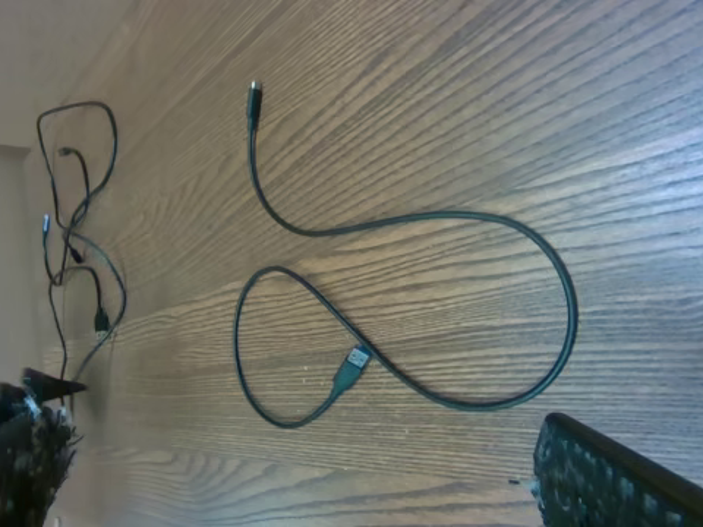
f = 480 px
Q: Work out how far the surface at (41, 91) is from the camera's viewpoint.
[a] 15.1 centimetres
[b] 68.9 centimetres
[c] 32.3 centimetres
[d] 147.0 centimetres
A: b
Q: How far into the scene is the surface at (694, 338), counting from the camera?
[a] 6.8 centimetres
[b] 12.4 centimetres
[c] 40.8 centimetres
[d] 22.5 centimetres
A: d
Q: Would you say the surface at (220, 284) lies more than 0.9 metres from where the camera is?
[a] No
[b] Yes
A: a
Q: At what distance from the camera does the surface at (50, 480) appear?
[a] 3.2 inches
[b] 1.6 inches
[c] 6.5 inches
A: a
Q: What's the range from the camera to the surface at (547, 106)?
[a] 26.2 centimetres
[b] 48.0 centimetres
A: a
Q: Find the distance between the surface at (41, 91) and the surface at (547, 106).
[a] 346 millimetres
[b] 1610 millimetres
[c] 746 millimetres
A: c
